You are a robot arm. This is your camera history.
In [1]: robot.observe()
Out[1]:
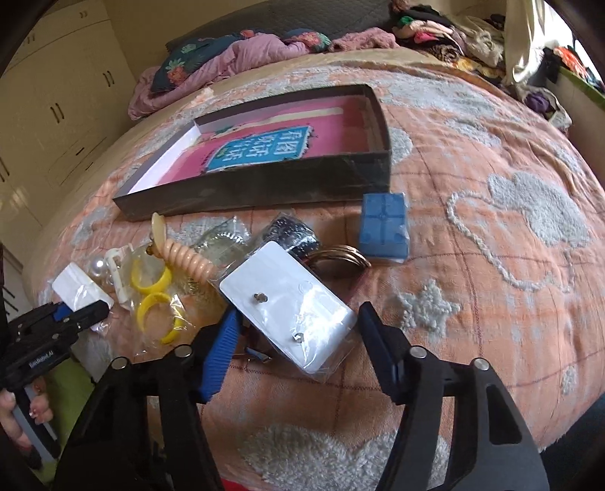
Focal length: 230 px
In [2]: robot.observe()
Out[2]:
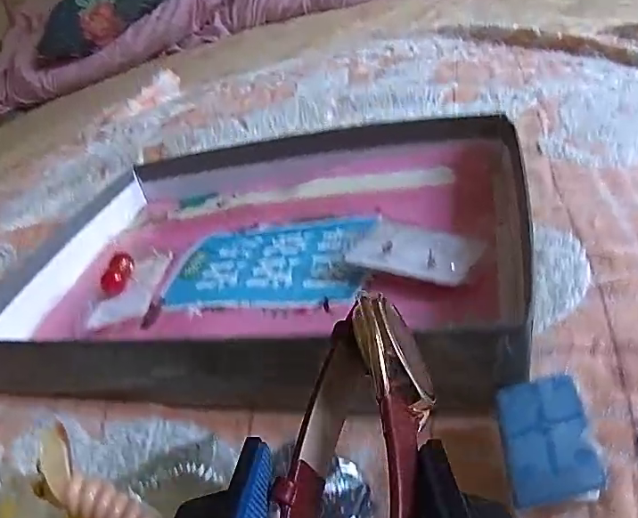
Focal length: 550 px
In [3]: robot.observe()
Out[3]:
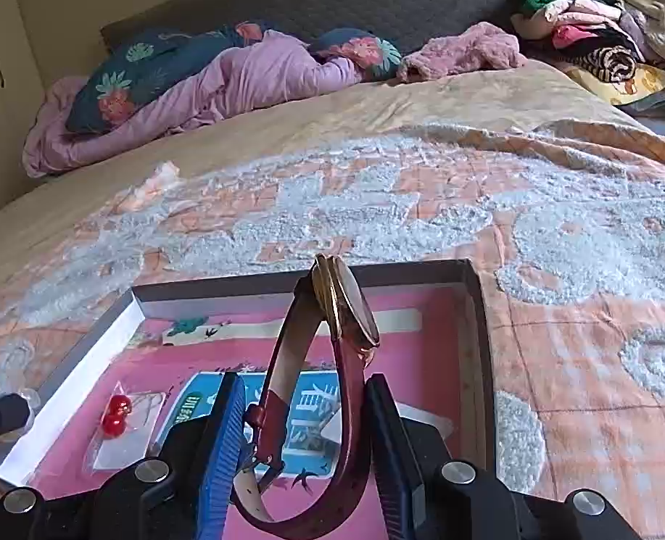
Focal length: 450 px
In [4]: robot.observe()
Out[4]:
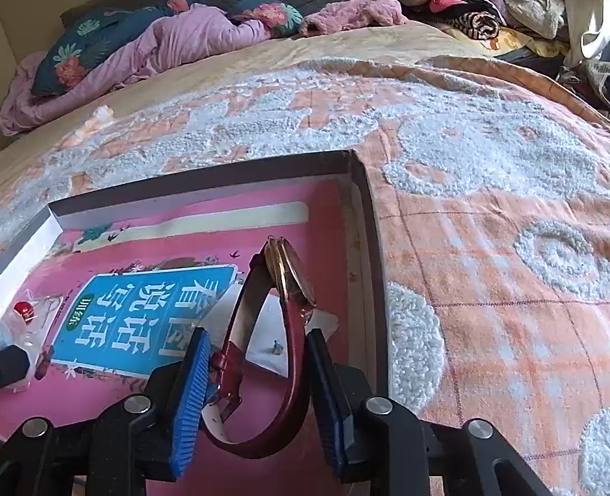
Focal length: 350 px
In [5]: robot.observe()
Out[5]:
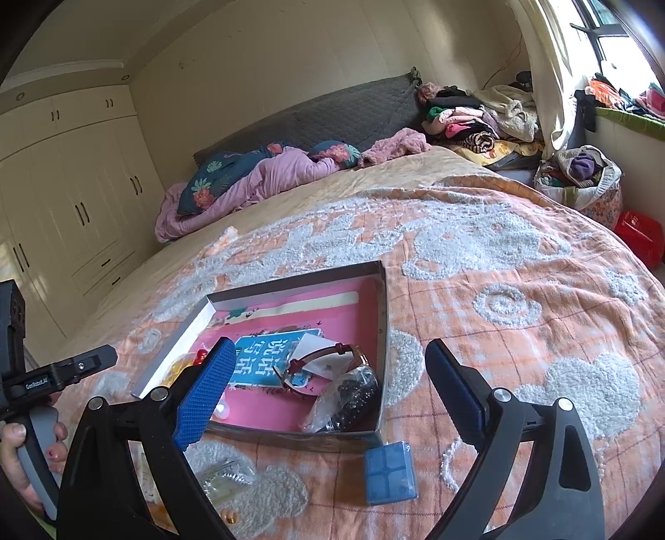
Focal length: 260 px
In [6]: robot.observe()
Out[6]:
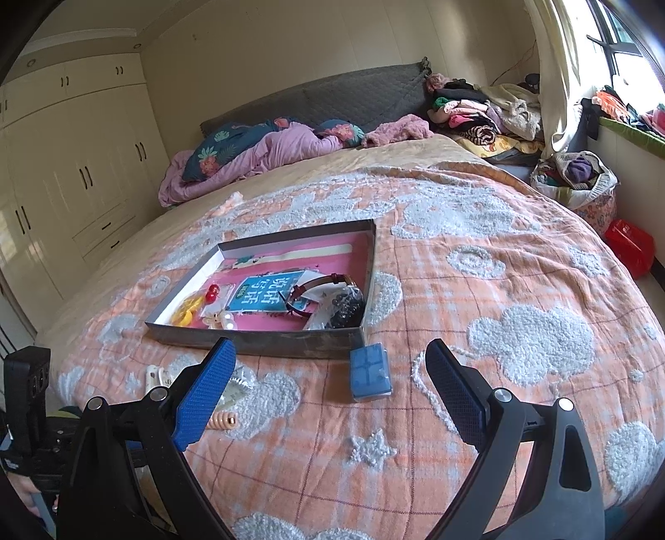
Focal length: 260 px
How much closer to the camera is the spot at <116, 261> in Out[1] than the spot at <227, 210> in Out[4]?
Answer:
10.0 cm
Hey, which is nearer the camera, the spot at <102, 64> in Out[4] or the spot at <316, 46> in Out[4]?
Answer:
the spot at <316, 46> in Out[4]
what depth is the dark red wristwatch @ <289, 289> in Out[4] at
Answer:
around 12.0 cm
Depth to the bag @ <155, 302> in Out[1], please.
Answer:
around 14.0 cm
